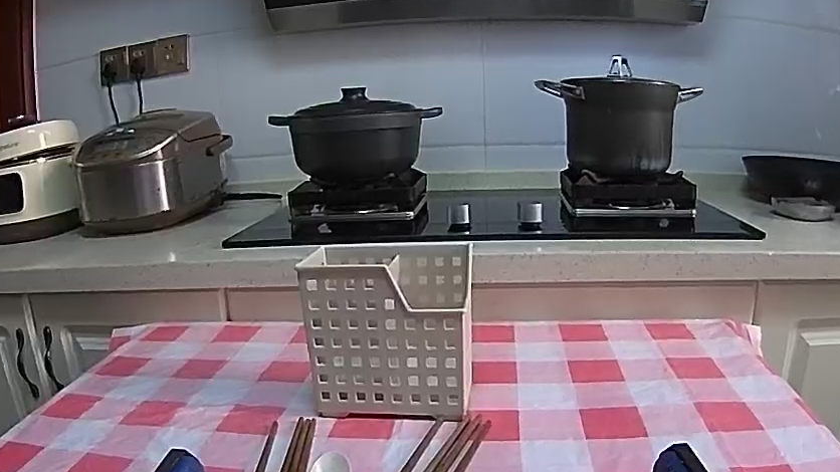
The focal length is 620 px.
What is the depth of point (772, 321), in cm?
77.7
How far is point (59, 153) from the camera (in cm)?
110.1
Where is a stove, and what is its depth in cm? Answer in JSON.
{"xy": [663, 207], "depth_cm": 94.5}
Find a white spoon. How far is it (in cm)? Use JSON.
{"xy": [328, 470], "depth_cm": 44.4}
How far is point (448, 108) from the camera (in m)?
1.291
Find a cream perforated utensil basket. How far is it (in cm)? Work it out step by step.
Location: (384, 311)
Edges: (304, 330), (469, 330)
Size in the image = 469 - 304 = 165 px
True size: about 14.5 cm
Depth = focal length * true size / size in the image = 620 * 14.5 / 165 = 54.5 cm
